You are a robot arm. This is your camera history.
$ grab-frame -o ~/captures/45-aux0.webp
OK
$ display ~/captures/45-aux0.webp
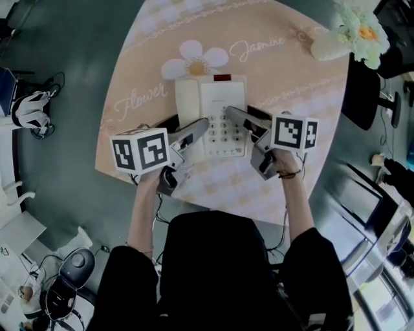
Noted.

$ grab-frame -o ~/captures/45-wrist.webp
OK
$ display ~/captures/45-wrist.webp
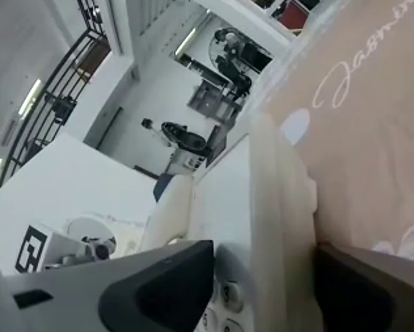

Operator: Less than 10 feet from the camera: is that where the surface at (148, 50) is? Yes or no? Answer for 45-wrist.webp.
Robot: No
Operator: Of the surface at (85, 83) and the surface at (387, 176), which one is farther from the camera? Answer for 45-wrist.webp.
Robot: The surface at (85, 83)
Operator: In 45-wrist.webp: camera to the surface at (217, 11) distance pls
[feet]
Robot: 5.3 feet
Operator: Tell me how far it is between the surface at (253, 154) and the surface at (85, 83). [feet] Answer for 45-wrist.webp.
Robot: 16.0 feet
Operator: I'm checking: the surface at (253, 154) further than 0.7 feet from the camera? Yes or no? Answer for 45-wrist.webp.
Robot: No
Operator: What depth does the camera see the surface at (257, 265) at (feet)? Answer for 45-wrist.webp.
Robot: 0.3 feet
